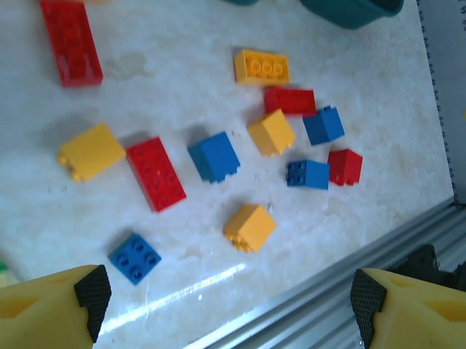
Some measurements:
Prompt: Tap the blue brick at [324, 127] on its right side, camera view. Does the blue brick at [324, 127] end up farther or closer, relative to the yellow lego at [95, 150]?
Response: closer

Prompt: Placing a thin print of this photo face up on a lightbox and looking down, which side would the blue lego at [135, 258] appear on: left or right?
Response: left

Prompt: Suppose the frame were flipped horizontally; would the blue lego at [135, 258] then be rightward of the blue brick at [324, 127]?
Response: yes

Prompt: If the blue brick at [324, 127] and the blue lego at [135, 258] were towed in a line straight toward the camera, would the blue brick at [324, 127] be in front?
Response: no

